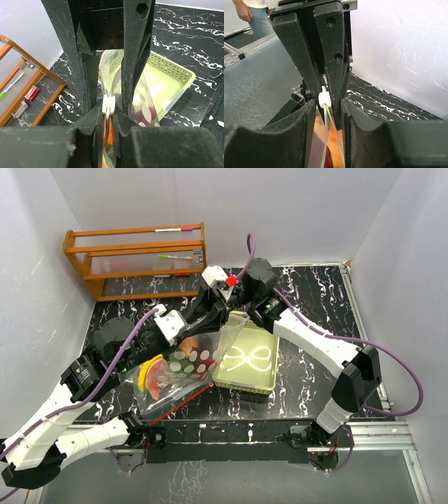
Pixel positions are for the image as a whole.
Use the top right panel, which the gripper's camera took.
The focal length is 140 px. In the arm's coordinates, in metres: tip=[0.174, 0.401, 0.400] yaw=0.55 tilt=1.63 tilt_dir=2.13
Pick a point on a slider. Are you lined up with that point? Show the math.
Slider: at (324, 99)
Where the gripper would land if lowered straight down: (328, 100)
Gap right in the picture ~ -0.005 m
Gap up in the picture ~ -0.004 m
Picture right, in the arm's axes = (cos(yaw), sin(yaw)) = (cos(0.55), sin(0.55)) = (0.853, 0.523)
Picture up, in the arm's axes = (-sin(yaw), cos(yaw)) = (-0.523, 0.853)
Move = gap right * picture right + gap up * picture up = -0.005 * (0.853, 0.523) + (-0.004) * (-0.523, 0.853) = (-0.002, -0.006) m
New position = tip + move = (0.174, 0.401) + (-0.002, -0.006) = (0.172, 0.395) m
Distance to move = sqrt((-0.002)**2 + (-0.006)**2) = 0.006 m
Lined up (within 0.02 m)? 0.006 < 0.02, so yes
